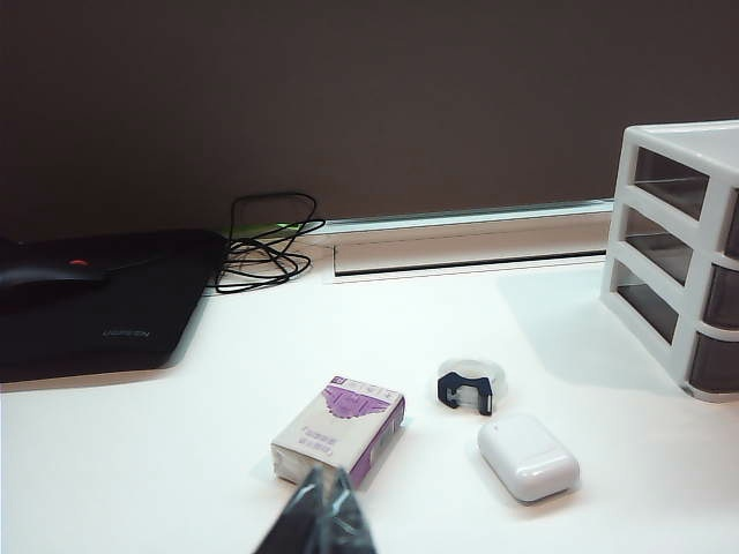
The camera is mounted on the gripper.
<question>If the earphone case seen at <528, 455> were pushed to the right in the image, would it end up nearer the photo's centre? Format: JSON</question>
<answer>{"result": "no"}</answer>
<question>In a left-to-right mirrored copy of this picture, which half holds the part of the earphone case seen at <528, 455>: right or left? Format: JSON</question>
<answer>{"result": "left"}</answer>
